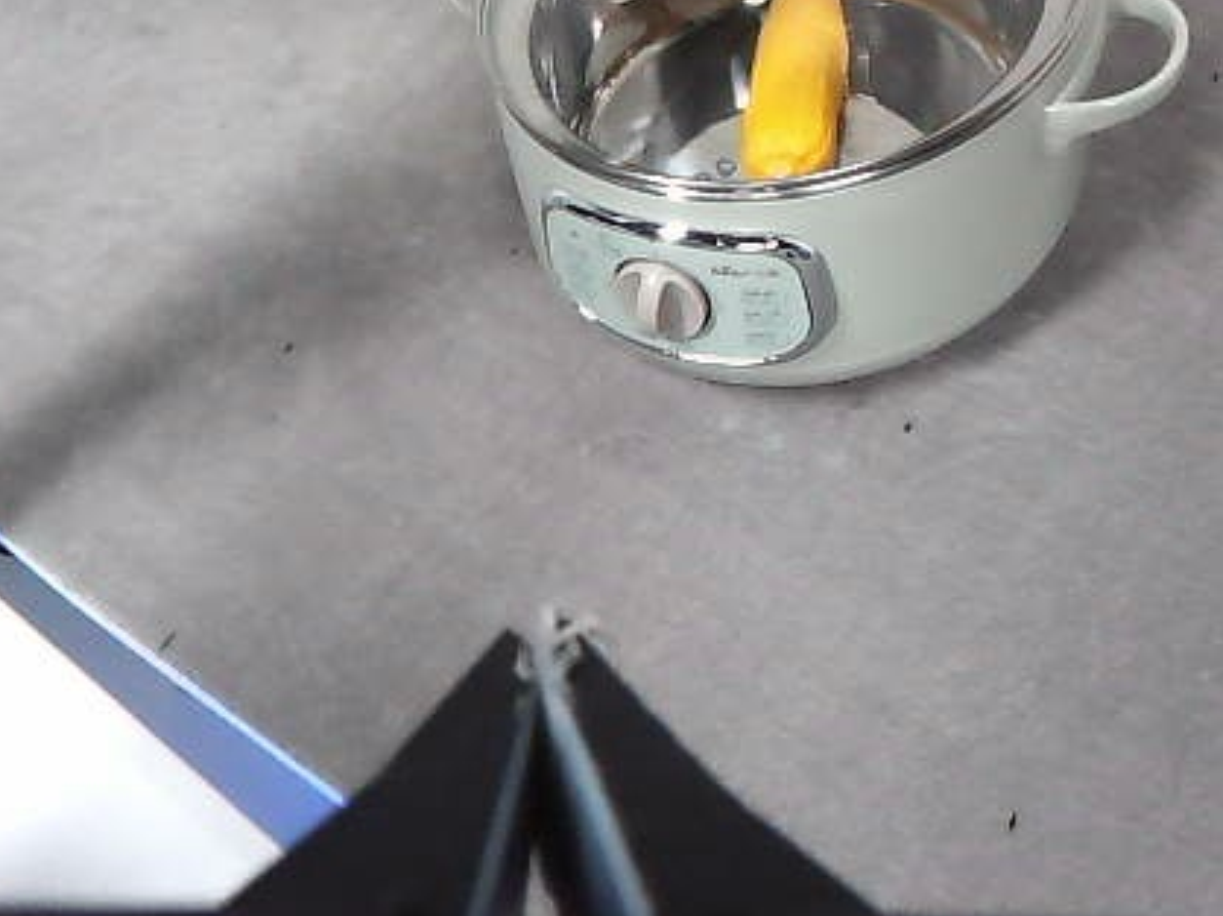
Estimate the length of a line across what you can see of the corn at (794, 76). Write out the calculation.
Actual span ~ 4.2 cm
Edges: (749, 71), (848, 82)
Span in the image = sqrt((848 - 749)**2 + (82 - 71)**2) = 100 px
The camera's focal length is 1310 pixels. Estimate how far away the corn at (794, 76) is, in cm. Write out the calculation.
Distance = focal length * actual span / span in the image = 1310 * 4.2 / 100 = 55.0 cm
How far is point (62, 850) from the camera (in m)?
0.53
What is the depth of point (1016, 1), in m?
0.53
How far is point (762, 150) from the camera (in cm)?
54.2
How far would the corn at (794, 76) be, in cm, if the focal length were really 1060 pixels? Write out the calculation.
Distance = focal length * actual span / span in the image = 1060 * 4.2 / 100 = 44.5 cm
